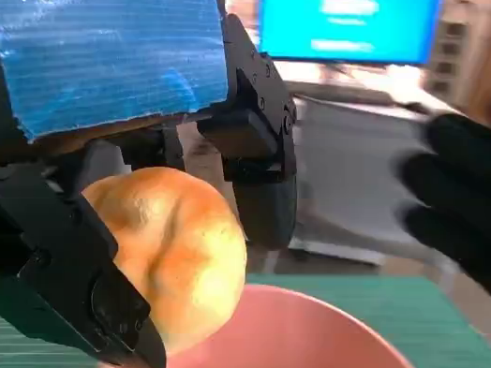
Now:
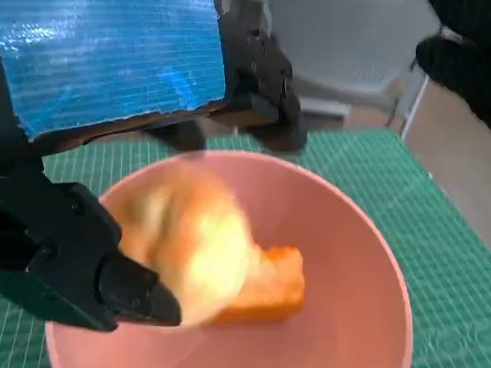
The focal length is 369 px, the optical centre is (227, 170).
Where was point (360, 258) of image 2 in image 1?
out of view
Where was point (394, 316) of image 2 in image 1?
out of view
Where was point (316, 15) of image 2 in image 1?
[345, 167]
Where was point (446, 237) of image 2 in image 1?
out of view
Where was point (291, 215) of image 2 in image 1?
[320, 357]
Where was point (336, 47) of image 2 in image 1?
[366, 196]
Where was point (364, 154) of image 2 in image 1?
[399, 301]
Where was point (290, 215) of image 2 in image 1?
[319, 357]
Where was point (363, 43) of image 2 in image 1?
[392, 193]
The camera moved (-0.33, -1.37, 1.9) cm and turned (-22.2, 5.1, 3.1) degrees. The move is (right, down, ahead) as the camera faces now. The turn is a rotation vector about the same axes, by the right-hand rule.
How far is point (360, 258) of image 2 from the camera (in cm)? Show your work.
Match in image 1: out of view, so can't triangulate
Estimated depth ≈ 25.2 cm
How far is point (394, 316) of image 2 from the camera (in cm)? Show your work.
Match in image 1: out of view, so can't triangulate
Estimated depth ≈ 21.1 cm
